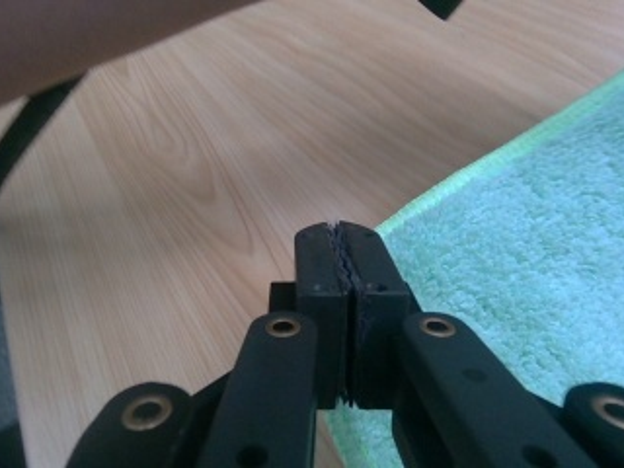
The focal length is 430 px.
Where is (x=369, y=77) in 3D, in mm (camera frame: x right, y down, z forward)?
(36, -99, 267)

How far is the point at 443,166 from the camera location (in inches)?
8.21

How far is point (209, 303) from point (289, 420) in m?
0.122

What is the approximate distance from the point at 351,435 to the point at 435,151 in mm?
149

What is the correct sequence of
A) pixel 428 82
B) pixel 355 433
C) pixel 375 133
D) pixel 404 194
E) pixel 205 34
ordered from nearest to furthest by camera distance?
pixel 355 433
pixel 404 194
pixel 375 133
pixel 428 82
pixel 205 34

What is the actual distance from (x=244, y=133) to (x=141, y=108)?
0.260 ft

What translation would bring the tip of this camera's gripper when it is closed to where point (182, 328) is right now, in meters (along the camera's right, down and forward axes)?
(-0.055, 0.030, 0.048)

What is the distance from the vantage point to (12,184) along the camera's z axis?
22.7 cm

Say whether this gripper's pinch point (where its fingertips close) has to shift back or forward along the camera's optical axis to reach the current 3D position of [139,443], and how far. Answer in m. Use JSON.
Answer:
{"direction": "back", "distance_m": 0.063}

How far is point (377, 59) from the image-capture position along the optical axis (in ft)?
0.920

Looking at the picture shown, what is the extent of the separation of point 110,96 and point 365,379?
10.80 inches

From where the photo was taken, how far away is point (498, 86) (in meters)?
0.249

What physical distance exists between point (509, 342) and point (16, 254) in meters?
0.211

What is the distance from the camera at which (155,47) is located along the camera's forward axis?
0.321 m

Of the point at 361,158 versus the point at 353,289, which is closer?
the point at 353,289

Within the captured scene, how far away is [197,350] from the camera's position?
0.507ft

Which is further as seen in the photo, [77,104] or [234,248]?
[77,104]

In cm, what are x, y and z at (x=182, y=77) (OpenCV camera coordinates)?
(-8.9, -10.8, 28.8)

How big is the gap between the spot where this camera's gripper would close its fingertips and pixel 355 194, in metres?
0.093

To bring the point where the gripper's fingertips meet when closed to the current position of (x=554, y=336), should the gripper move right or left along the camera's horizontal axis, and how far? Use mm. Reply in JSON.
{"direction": "right", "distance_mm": 74}

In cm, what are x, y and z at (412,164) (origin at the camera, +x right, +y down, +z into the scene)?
(4.9, -3.4, 21.1)

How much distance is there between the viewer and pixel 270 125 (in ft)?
0.794

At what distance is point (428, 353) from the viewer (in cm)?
6.5

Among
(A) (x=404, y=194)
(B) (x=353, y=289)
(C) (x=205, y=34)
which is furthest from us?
(C) (x=205, y=34)

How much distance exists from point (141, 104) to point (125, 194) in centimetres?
8.6

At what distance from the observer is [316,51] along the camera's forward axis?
0.964 ft

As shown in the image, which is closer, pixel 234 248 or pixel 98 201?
pixel 234 248
